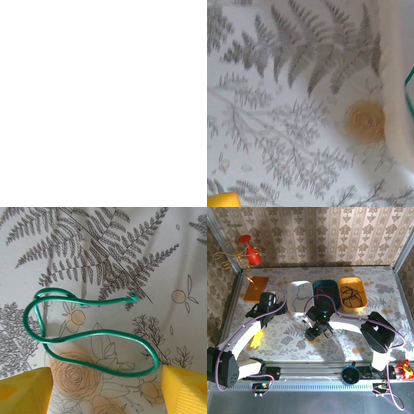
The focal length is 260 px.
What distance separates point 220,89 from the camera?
8.86 inches

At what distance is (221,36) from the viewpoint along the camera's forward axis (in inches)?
9.38

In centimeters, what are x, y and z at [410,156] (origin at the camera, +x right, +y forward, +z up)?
(6.7, 16.6, -3.6)

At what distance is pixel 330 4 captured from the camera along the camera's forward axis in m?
0.253

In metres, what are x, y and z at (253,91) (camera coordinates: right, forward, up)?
(-0.048, 0.226, 0.010)

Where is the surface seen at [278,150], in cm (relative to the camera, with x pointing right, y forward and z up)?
(-2.5, 21.4, -3.9)

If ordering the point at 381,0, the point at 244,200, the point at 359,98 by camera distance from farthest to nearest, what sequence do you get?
the point at 381,0 > the point at 359,98 > the point at 244,200

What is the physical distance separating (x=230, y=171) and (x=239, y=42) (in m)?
0.112

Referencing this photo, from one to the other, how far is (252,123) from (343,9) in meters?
0.139

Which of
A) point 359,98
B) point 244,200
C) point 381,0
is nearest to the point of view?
point 244,200

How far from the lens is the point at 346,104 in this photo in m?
0.226

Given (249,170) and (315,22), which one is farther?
(315,22)

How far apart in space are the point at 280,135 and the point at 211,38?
10.6cm

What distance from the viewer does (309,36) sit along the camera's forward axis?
0.796 ft

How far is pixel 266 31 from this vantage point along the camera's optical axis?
242 millimetres

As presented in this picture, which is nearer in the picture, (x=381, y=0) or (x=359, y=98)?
(x=359, y=98)

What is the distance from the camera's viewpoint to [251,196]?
0.204 metres

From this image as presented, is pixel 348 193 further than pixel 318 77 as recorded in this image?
No

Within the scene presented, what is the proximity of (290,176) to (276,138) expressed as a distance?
3.3 cm

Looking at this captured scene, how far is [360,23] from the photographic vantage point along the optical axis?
249mm

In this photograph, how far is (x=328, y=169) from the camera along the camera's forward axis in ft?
0.694

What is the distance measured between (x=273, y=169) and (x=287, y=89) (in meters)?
0.068

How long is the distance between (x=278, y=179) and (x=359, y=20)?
0.541 ft
